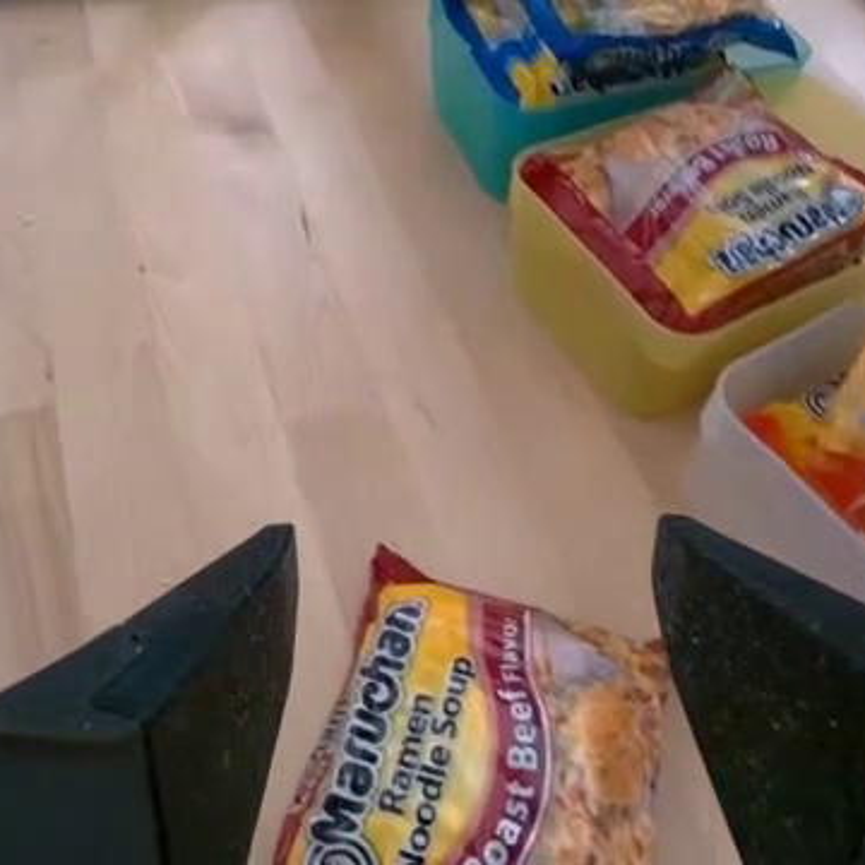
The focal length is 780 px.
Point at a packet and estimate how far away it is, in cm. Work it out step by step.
Position in the image: (484, 760)
Endpoints: (338, 707), (654, 816)
Span in pixels = √((654 - 338)² + (816 - 707)²) = 334 px
Real span ≈ 10.5 cm
Distance = focal length · real span / span in pixels = 780 · 10.5 / 334 = 24.5 cm
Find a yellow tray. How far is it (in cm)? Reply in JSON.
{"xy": [649, 364], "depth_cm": 31.6}
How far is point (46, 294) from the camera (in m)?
0.387
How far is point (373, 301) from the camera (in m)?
0.391
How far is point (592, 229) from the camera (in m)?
0.326
